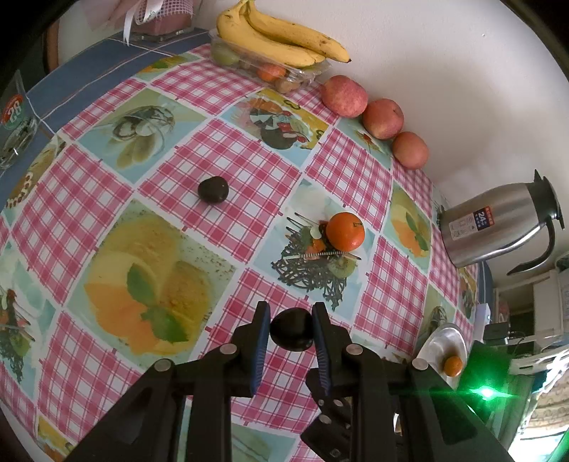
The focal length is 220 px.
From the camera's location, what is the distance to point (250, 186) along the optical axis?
20.6cm

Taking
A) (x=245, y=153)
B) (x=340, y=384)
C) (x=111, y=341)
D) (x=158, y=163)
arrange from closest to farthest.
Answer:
(x=340, y=384), (x=111, y=341), (x=158, y=163), (x=245, y=153)

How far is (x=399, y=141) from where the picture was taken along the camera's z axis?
0.321m

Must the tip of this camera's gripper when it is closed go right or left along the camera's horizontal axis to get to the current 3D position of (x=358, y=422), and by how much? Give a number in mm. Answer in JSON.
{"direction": "right", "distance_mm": 19}

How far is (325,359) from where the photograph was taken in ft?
0.245

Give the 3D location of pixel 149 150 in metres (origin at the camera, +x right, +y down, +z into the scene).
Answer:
(-0.138, -0.099, 0.169)

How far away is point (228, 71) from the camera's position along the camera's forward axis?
241mm

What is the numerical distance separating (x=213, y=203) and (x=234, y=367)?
0.151 m

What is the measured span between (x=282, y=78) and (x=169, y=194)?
237mm

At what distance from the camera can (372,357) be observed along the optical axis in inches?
2.62

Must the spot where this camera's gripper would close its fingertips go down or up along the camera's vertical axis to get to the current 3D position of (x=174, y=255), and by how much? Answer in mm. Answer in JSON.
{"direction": "up", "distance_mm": 30}

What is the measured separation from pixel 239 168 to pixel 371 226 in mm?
172

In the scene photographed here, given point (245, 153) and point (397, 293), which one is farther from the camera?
point (397, 293)

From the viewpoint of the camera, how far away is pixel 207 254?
17.2cm

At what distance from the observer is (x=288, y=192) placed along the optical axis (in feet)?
0.728

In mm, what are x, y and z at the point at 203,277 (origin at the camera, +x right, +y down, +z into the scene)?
(-68, 22, 166)

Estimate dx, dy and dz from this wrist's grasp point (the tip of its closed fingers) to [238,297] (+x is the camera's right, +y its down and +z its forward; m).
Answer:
(-0.041, 0.004, 0.043)

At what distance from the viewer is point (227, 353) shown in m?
0.071

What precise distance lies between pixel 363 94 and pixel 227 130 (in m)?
0.230

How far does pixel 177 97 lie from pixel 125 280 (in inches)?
8.66

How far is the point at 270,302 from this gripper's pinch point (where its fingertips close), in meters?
0.056

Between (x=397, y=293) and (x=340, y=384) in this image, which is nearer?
(x=340, y=384)

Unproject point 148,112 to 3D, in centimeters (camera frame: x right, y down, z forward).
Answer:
(-16.1, -15.9, 17.6)

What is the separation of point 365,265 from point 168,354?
21.8 centimetres

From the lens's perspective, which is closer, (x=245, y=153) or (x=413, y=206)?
(x=245, y=153)

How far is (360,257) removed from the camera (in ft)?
0.786

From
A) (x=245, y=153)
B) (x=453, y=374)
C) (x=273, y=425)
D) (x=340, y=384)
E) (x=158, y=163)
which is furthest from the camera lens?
(x=453, y=374)
